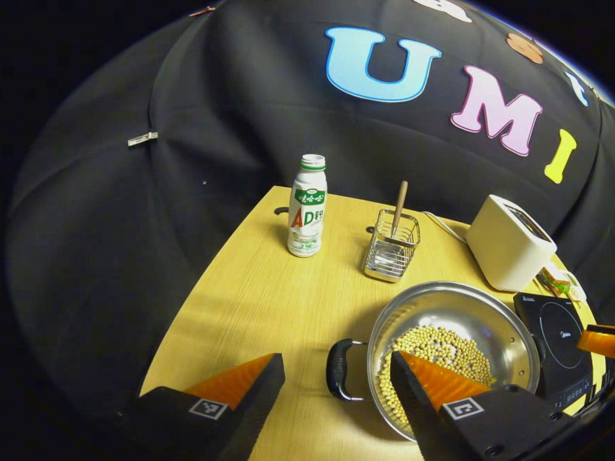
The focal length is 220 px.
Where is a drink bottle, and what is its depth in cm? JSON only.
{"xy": [306, 209], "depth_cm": 33.9}
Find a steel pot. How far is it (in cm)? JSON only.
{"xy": [484, 310], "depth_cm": 29.1}
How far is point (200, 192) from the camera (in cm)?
59.3
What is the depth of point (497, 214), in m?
0.405
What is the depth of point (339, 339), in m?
0.282
